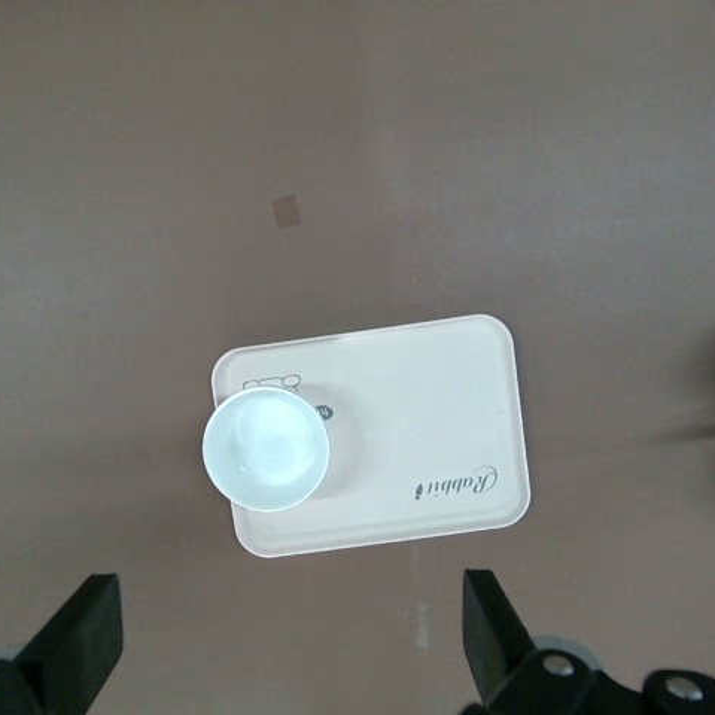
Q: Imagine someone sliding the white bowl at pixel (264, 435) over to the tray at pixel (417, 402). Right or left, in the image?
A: Right.
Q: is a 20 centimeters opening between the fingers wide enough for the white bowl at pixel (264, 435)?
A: Yes.
